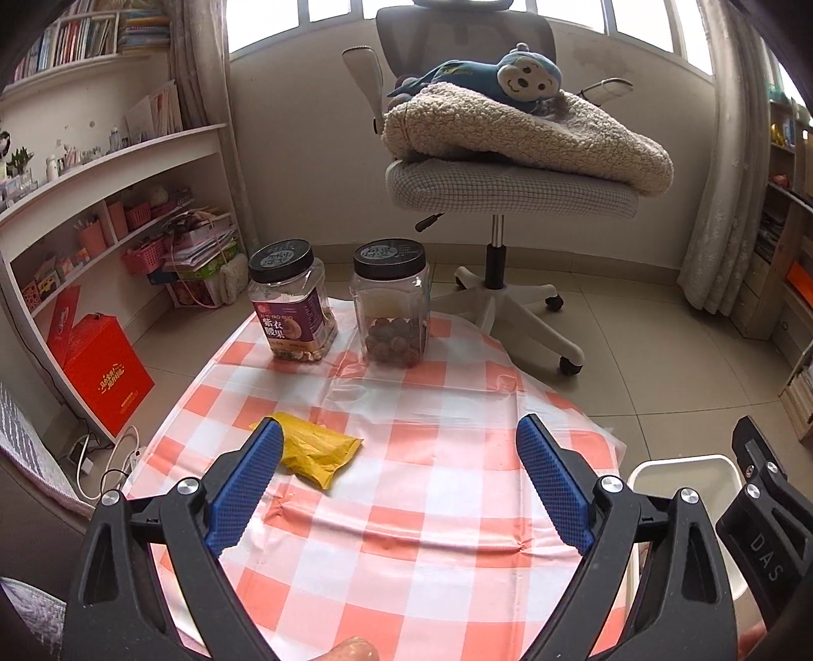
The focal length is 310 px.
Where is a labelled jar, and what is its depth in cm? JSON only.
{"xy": [292, 305], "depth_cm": 40.0}
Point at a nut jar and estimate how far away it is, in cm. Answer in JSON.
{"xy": [392, 305], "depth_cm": 39.0}
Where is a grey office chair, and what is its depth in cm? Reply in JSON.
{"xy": [508, 188], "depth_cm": 39.0}
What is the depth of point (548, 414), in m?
0.355
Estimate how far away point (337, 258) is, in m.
1.365
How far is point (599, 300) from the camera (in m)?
1.012
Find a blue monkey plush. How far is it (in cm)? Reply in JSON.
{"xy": [508, 77], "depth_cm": 35.7}
